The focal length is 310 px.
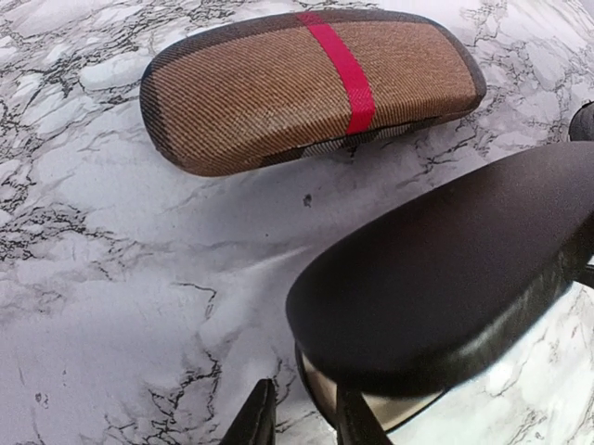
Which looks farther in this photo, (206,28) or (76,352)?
(206,28)

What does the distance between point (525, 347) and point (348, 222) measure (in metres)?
0.12

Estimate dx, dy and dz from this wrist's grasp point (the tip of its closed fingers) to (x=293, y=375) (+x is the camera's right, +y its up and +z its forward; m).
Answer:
(-0.004, -0.002, 0.017)

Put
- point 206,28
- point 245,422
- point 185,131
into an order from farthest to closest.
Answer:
point 206,28 → point 185,131 → point 245,422

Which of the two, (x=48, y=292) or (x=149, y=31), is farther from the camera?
(x=149, y=31)

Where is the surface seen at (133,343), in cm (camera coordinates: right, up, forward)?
(-6.4, -4.3, 10.1)

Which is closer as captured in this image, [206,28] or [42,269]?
[42,269]

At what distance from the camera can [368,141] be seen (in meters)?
0.12

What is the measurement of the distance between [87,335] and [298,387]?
85 millimetres

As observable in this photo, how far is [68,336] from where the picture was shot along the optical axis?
0.10 meters

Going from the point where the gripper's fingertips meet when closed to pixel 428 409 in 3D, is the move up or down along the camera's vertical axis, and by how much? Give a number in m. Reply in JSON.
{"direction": "down", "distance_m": 0.027}

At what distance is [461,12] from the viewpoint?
0.18 meters

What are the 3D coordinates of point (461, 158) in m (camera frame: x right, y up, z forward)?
(0.083, 0.037, 0.147)

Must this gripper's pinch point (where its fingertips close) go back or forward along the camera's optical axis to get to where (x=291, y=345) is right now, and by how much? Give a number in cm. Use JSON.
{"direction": "forward", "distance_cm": 2.0}

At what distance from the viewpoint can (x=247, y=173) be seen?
12.4 centimetres

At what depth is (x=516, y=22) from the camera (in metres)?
0.20

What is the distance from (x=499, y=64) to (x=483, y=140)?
85 millimetres

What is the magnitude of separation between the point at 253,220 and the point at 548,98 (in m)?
0.25

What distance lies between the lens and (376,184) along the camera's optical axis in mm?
133

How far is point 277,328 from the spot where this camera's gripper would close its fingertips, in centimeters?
2.8

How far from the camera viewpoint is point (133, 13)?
13.1cm

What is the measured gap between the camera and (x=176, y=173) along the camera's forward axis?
0.387ft

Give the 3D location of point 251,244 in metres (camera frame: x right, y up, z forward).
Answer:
(-0.019, -0.006, 0.118)

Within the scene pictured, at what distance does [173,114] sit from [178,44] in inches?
1.43

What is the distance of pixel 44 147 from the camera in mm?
108

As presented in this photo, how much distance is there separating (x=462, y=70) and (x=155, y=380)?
0.18 m

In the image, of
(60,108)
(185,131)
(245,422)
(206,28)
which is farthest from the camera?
(206,28)
